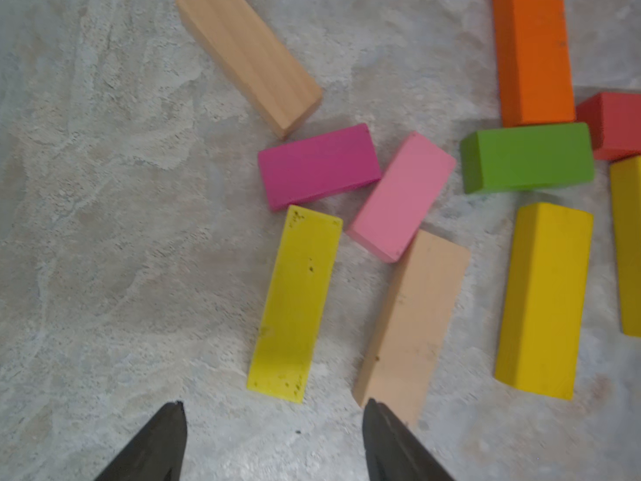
Operator: Quick check: how far is the plain wood block at pixel 412,327 from the lime-yellow block at pixel 296,303? Roughly is fine.
Robot: 6 centimetres.
Operator: Can you see whether point 583,248 or the lime-yellow block at pixel 296,303 is farther from the camera?
Robot: Point 583,248.
Operator: What is the Euclidean distance between point 583,248 and point 259,466? Roughly is fine.
Robot: 19 centimetres.
Operator: Are the camera and point 391,391 separated by more than 6 centimetres?
Robot: Yes.
Operator: What's the z-distance of point 109,354 from the camera? Roughly is fine.
Robot: 13 centimetres.
Operator: What's the range from the camera to the plain wood block at pixel 412,327? Roughly is fine.
Robot: 15 centimetres.
Operator: What's the distance from my viewpoint to point 360,260? Roughly is fine.
Robot: 16 centimetres.
Operator: Range to point 259,466? Roughly is fine.
Robot: 14 centimetres.
